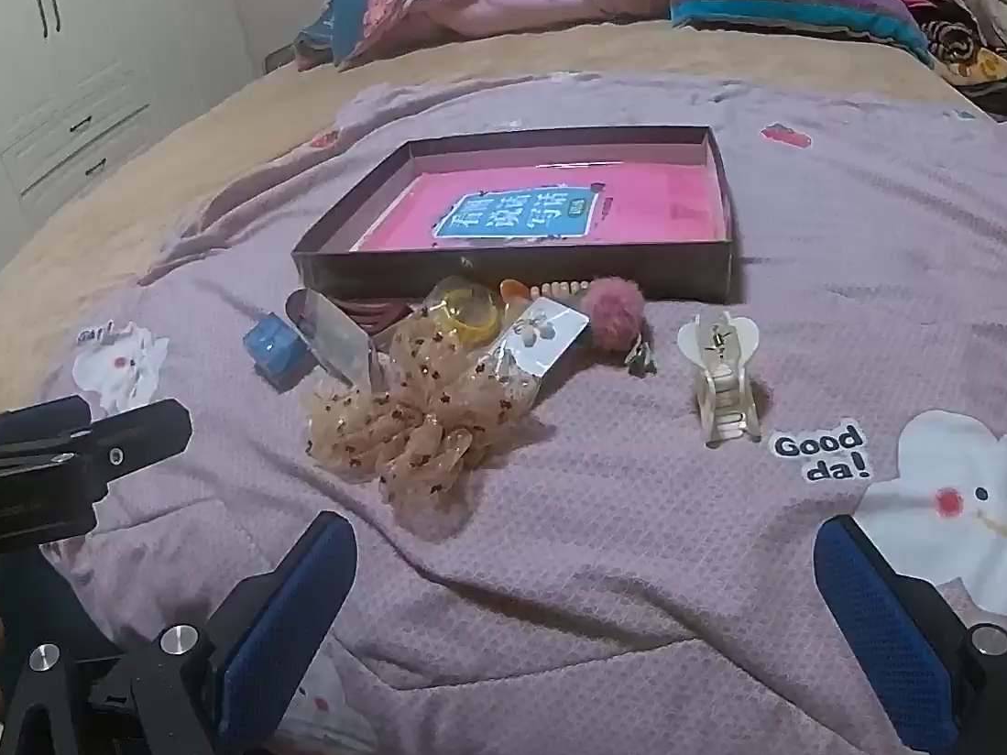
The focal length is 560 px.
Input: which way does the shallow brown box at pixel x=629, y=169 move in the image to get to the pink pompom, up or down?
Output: down
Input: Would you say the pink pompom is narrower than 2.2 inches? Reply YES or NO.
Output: YES
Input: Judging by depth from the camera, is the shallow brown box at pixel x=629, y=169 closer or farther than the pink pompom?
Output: farther
